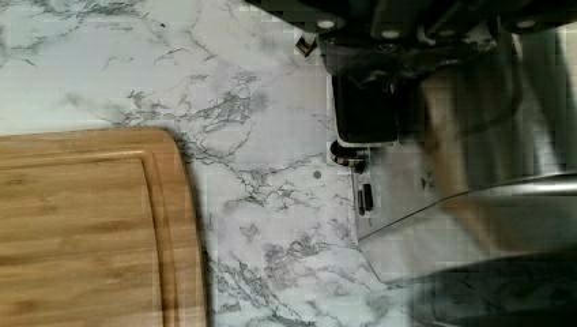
If I'm looking through this camera, how far away is the surface at column 364, row 251? Roughly 266 mm
How far off is the surface at column 4, row 252 from whoever took this picture? Roughly 263 mm
Find the distance between the surface at column 140, row 89 and the camera. Roughly 325 mm
From where this photo was taken, how far away is the surface at column 498, row 134? Roughly 144 mm
